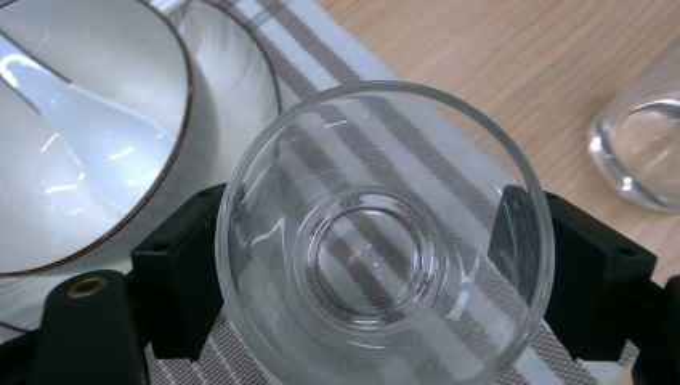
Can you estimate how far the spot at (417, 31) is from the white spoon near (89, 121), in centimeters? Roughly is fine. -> 18 centimeters
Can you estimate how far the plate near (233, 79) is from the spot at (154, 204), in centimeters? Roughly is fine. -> 10 centimeters
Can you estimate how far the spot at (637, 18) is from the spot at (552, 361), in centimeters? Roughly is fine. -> 19 centimeters
